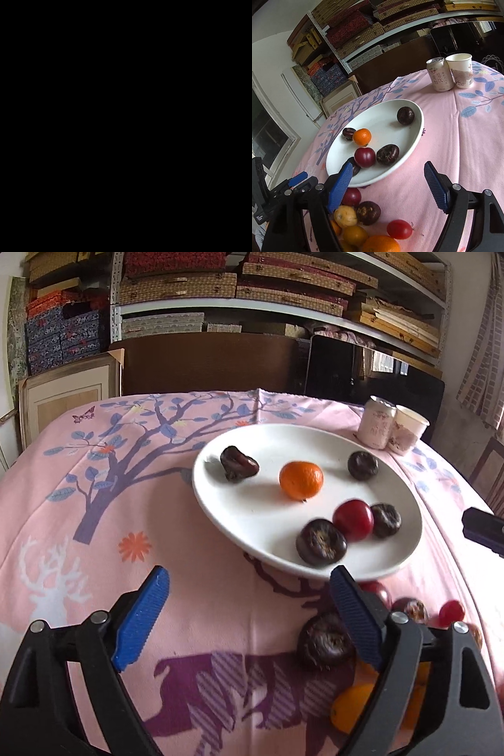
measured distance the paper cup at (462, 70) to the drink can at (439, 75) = 6.4 cm
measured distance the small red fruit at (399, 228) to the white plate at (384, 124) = 24.7 cm
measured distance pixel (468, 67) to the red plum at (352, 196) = 36.1 cm
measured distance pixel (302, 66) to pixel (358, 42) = 95.6 cm
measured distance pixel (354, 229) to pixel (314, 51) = 169.4 cm
